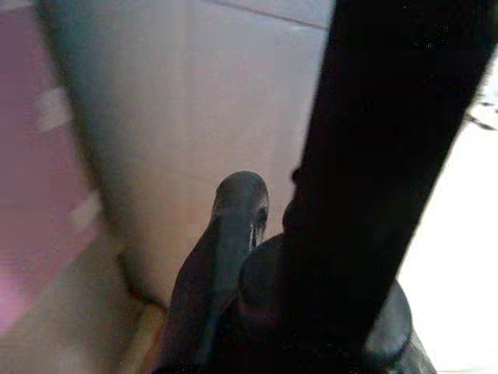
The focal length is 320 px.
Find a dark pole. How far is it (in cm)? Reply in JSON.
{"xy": [405, 61], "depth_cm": 4.7}
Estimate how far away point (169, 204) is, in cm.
54.3
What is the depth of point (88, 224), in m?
0.423
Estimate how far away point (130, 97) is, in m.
0.432
